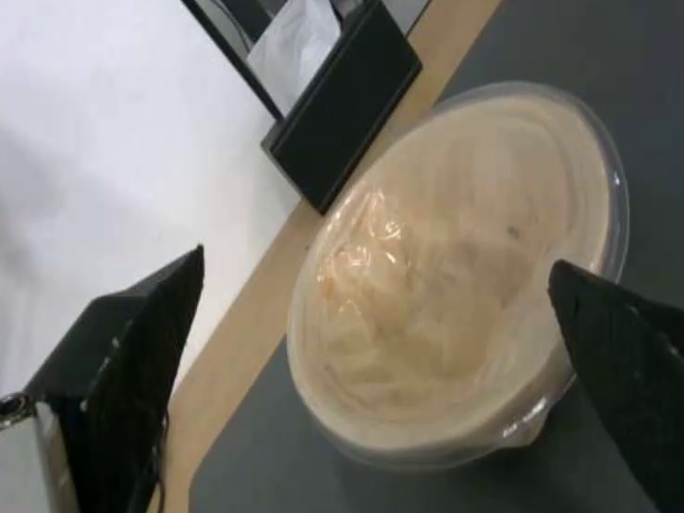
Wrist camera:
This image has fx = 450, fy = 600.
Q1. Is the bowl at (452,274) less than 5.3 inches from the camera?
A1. No.

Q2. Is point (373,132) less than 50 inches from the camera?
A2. Yes.

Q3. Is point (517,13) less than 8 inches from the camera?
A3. No.

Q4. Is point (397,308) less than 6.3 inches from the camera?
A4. No.

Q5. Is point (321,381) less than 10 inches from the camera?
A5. Yes.

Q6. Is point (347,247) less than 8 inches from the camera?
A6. No.

